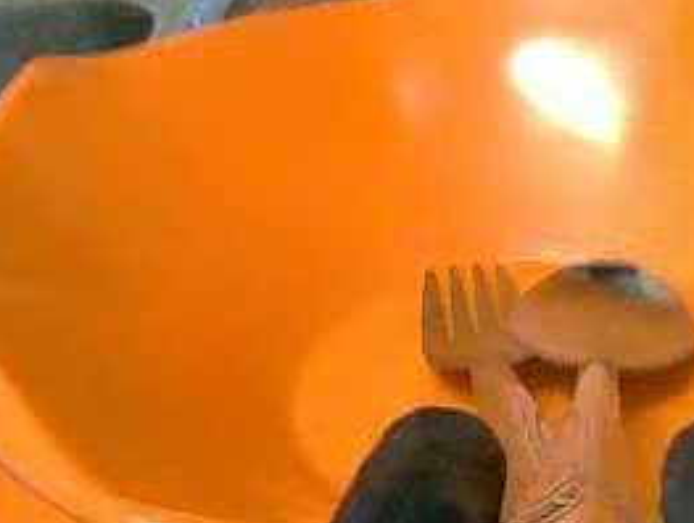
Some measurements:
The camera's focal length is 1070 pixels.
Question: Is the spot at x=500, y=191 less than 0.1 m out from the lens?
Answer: No

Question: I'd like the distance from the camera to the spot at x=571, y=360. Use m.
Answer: 0.209

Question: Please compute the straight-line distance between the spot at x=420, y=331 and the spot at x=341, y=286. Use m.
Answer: 0.023

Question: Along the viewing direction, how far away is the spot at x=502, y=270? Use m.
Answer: 0.251

